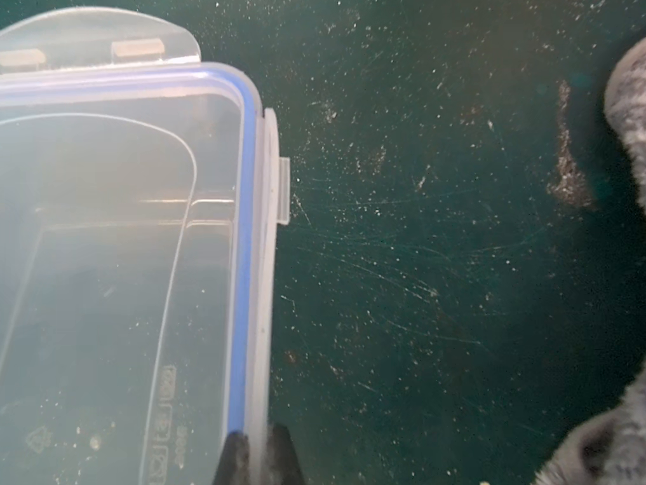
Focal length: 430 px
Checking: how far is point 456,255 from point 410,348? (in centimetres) About 4 cm.
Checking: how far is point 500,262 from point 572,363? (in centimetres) About 4 cm.
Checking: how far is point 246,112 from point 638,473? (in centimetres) About 14 cm.
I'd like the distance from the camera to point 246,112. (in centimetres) The depth is 13 cm.
